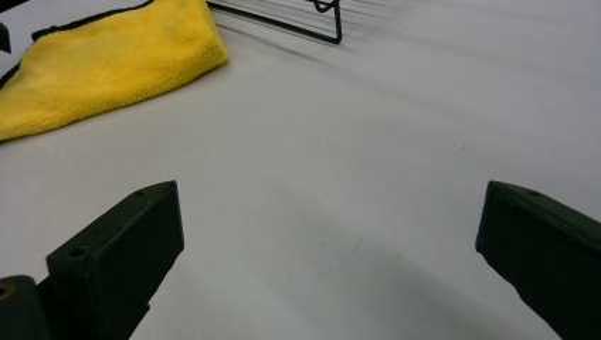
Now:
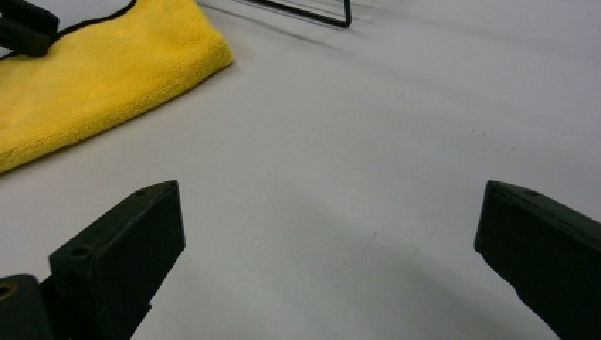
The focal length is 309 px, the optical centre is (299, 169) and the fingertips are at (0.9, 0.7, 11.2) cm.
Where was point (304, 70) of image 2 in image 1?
[296, 82]
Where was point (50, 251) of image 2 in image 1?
[47, 251]
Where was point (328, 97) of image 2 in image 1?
[318, 109]
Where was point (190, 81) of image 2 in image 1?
[183, 76]
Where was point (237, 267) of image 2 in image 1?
[229, 270]
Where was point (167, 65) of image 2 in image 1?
[165, 61]
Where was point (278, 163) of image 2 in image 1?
[270, 168]
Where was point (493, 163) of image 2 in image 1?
[472, 174]
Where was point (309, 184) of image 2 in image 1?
[300, 191]
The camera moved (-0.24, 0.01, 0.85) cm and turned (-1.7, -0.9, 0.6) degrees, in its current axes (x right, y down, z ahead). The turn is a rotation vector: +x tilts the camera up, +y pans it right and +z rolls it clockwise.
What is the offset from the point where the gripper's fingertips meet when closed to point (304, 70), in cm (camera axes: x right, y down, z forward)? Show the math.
Same point in image 1: (296, 82)
Lens distortion: small
Without the rotation = (296, 82) rotated by (1.7, 0.9, -0.6) degrees = (300, 72)
Parallax in x = 300 - 304 = -4 px, too small to triangulate
Depth ≈ 21.9 cm
Right of the camera = (x - centre x) · depth / focal length = (304 - 299) · 21.9 / 309 = 0.4 cm
Down from the camera = (y - centre y) · depth / focal length = (70 - 169) · 21.9 / 309 = -7.0 cm
Offset = (right, down, depth) - fingertips = (0.4, -7.0, 21.9) - (0.9, 0.7, 11.2) = (-0.5, -7.7, 10.7) cm
Between the fingers? no
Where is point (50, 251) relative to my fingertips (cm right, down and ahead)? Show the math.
Same point in image 1: (47, 251)
Lens distortion: small
Without the rotation = (47, 251) rotated by (1.7, 0.9, -0.6) degrees = (58, 243)
Parallax in x = 58 - 50 = 8 px, too small to triangulate
Depth ≈ 16.6 cm
Right of the camera ≈ -13.6 cm
Down from the camera ≈ 4.4 cm
Offset = (right, down, depth) - fingertips = (-13.6, 4.4, 16.6) - (0.9, 0.7, 11.2) = (-14.5, 3.7, 5.4) cm
Between the fingers? no
